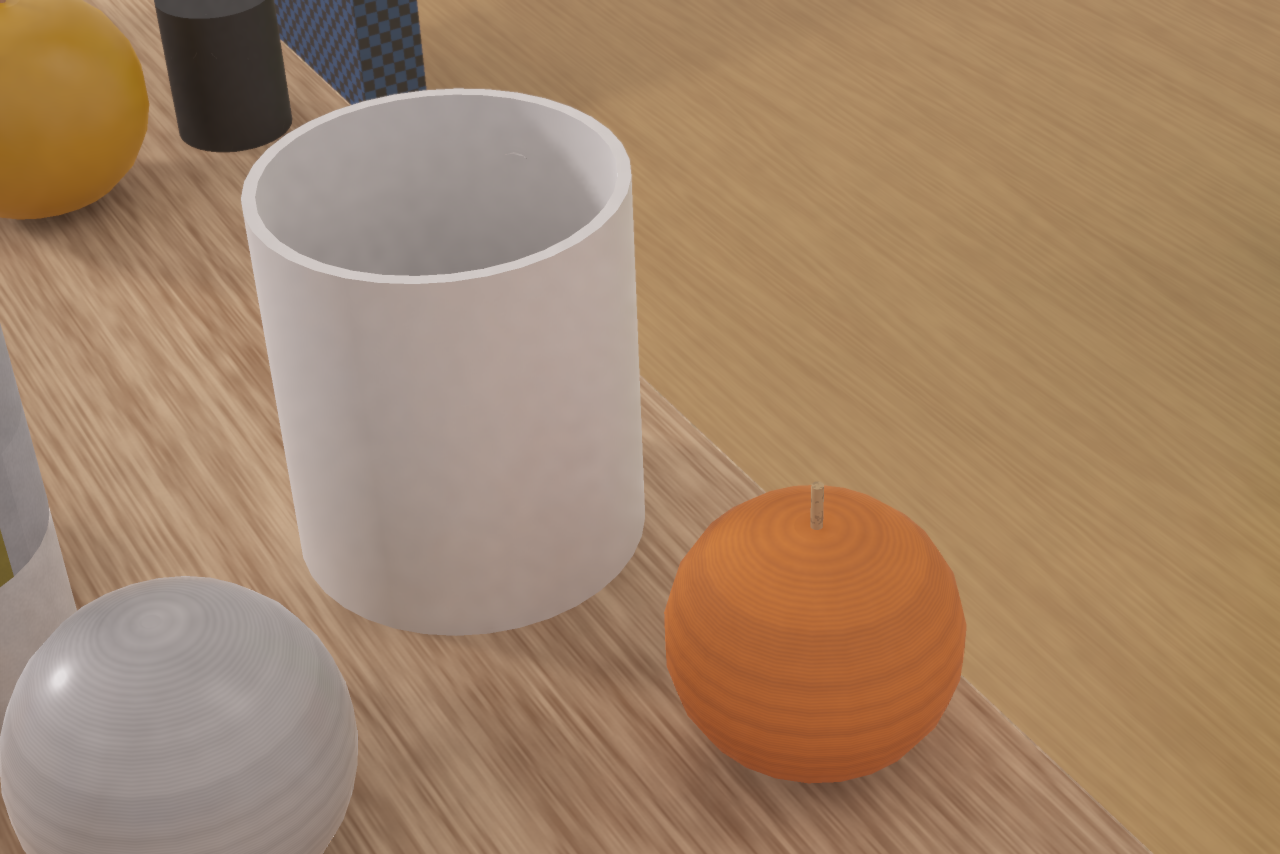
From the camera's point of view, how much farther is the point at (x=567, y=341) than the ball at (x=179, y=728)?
0.069 m.
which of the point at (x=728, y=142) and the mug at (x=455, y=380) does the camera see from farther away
The point at (x=728, y=142).
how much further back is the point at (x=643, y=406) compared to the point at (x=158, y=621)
0.161 m.
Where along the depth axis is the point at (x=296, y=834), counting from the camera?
0.365 m.
